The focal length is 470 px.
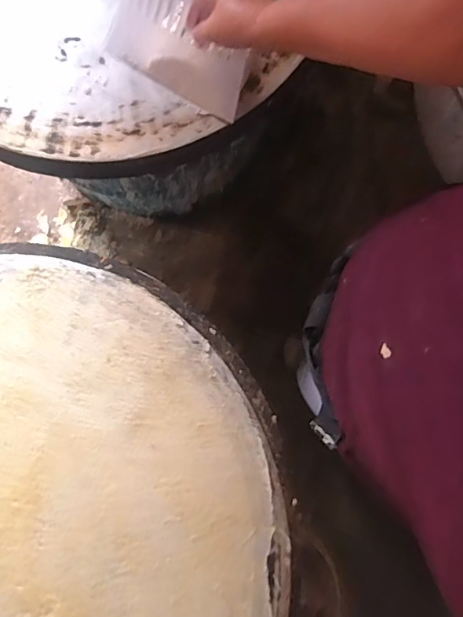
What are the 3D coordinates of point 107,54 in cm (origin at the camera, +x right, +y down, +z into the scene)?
(-15.3, -31.1, 51.9)

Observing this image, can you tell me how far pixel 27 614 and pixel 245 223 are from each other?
0.899 m

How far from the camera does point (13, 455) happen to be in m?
0.538

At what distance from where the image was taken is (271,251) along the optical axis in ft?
4.086

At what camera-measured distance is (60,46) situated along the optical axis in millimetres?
522

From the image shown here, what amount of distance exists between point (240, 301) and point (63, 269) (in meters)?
0.689

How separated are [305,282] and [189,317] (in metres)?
0.742

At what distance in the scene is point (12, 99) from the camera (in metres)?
0.525

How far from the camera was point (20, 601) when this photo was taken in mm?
535

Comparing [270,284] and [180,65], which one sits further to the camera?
[270,284]

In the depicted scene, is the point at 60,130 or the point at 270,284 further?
the point at 270,284

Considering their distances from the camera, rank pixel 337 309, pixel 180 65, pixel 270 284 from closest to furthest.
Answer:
pixel 337 309 → pixel 180 65 → pixel 270 284

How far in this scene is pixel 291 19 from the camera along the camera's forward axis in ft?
1.199

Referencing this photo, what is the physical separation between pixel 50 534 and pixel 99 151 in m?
0.416

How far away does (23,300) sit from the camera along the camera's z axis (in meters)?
0.545

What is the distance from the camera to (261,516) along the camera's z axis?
1.837 feet

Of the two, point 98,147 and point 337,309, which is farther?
point 98,147

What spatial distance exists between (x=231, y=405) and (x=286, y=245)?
30.24 inches

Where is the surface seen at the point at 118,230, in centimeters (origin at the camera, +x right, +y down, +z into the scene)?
(-27.3, -19.4, 110.0)

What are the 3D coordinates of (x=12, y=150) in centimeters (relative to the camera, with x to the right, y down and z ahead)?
(-26.4, -19.2, 52.8)

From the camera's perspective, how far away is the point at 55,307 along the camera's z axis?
0.549 metres

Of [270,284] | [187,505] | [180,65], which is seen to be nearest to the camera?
[180,65]

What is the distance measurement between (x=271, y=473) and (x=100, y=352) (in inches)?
9.02
